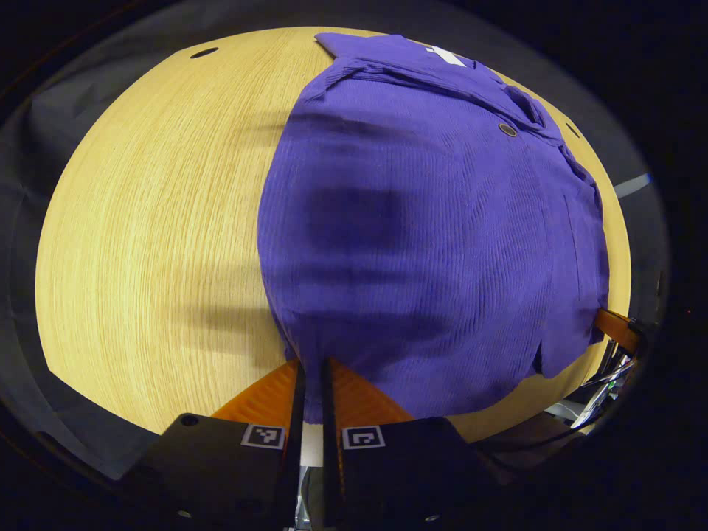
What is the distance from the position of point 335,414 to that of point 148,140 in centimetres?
29.8

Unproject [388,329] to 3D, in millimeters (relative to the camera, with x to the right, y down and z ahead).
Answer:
(23, 45, 143)

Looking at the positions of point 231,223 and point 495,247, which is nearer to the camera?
point 231,223

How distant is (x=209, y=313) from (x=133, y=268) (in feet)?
0.276

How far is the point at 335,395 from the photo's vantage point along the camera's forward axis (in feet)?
0.317

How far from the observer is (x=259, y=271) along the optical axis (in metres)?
0.138

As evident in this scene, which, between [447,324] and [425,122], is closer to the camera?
[447,324]

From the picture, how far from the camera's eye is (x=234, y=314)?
133mm

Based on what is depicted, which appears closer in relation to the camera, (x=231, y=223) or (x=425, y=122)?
(x=231, y=223)

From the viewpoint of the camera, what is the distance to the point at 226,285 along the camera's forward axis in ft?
0.440

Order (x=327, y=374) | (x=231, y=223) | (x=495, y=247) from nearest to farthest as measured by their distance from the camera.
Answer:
1. (x=327, y=374)
2. (x=231, y=223)
3. (x=495, y=247)

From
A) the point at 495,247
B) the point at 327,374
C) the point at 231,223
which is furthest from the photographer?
the point at 495,247

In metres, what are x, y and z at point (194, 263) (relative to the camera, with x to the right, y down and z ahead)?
(-0.106, -0.002, 0.132)

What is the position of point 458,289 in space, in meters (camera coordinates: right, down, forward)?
(0.074, 0.018, 0.153)

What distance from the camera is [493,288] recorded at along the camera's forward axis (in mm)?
156

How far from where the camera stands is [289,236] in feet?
0.466

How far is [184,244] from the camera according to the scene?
13.3cm

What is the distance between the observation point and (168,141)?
139mm

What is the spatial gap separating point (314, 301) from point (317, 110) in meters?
0.171

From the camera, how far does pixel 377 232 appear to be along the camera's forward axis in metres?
0.149

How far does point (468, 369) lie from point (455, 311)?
0.055 metres

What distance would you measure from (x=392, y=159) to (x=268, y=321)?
0.155 m

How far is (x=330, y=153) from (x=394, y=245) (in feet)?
0.290
